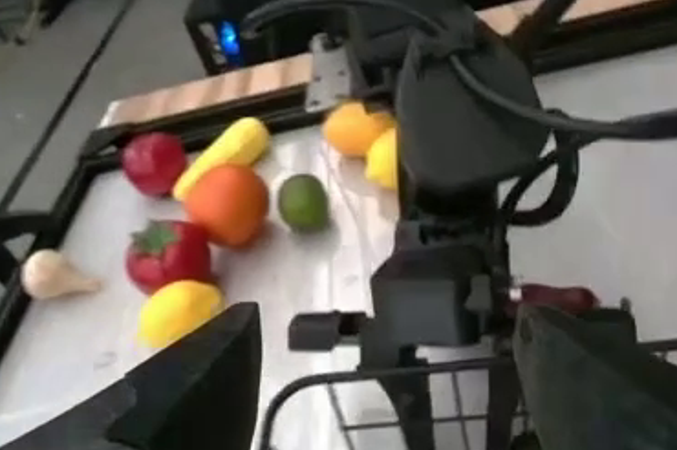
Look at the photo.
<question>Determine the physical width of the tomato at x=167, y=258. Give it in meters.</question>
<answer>0.068 m</answer>
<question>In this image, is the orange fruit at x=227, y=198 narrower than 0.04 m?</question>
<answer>nope</answer>
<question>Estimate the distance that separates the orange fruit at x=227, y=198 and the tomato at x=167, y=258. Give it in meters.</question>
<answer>0.077 m</answer>
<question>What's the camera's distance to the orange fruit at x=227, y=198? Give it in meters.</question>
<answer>0.521 m</answer>
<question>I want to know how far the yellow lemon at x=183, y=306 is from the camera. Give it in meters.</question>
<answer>0.456 m</answer>
